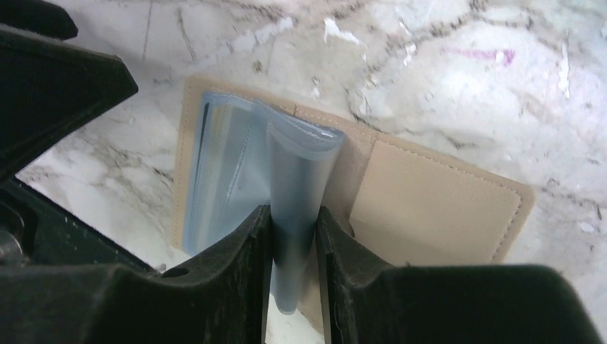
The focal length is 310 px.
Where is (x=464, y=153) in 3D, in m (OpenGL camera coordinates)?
(0.068, 0.009, -0.131)

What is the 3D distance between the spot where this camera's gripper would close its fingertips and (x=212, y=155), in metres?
0.056

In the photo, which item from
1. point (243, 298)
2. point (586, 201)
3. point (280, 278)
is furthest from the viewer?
point (280, 278)

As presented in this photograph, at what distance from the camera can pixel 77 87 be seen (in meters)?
0.096

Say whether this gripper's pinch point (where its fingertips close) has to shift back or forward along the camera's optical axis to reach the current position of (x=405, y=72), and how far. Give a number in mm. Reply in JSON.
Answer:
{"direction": "back", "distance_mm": 19}

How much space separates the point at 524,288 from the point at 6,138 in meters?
0.124

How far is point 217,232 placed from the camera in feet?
0.584

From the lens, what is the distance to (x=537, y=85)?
0.386 ft

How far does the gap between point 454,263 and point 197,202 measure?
0.138 m

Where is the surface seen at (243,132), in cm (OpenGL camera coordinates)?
(-3.2, 2.1, -15.7)

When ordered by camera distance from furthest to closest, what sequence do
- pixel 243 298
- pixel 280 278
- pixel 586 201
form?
1. pixel 280 278
2. pixel 586 201
3. pixel 243 298

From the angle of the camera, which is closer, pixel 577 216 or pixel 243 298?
pixel 243 298

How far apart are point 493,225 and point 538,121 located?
0.152 ft

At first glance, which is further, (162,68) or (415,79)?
(162,68)

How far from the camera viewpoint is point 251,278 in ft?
0.297

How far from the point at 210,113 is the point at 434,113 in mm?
108

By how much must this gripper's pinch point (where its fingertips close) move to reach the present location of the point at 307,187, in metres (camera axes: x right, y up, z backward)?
(0.006, 0.012, 0.000)

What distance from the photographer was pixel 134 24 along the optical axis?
16.1 centimetres

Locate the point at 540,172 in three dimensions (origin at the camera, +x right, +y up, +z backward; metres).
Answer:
(0.095, 0.001, -0.125)

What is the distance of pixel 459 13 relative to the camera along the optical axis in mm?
119

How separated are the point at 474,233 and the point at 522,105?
5.7cm

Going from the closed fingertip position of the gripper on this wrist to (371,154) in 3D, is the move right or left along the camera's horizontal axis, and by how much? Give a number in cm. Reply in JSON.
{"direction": "right", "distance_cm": 3.5}

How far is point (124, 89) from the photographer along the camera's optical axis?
10.7cm

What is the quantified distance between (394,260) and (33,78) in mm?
154

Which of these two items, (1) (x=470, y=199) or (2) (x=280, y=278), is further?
(2) (x=280, y=278)

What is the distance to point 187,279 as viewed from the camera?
0.065 meters

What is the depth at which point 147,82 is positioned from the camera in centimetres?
16.8
